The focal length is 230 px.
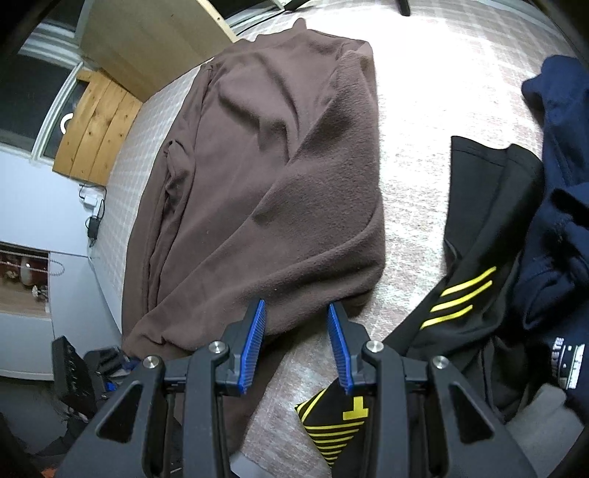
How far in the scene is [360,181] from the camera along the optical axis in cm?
14.2

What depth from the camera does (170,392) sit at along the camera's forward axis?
6.4 centimetres

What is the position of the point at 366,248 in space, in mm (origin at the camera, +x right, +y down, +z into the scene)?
(46, 2, 136)

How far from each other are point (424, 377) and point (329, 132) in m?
0.158

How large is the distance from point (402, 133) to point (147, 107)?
79.2cm

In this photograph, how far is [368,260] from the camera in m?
0.139

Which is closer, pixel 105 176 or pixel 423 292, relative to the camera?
pixel 423 292

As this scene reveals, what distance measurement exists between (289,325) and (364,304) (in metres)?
0.057

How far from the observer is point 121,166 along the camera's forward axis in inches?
20.83

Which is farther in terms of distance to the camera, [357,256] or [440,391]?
[357,256]

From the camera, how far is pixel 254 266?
0.564 ft

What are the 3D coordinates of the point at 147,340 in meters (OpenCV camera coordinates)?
(-0.195, 0.128, 0.235)

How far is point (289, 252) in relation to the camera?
159 mm

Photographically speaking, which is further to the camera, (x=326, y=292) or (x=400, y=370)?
(x=326, y=292)

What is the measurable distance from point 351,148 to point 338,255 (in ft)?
0.246

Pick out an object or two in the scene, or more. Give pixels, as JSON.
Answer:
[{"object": "wooden board", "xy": [96, 129]}, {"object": "pale checked cover", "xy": [423, 110]}, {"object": "navy garment", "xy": [563, 184]}]

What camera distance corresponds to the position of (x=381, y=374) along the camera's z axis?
0.064 m

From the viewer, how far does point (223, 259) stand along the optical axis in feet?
0.619
